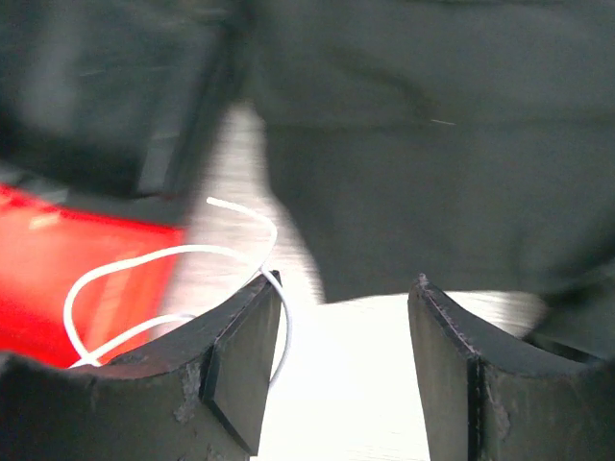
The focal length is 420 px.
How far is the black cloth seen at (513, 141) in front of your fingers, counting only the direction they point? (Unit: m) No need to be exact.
0.10 meters.
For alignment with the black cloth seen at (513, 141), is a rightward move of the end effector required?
Yes.
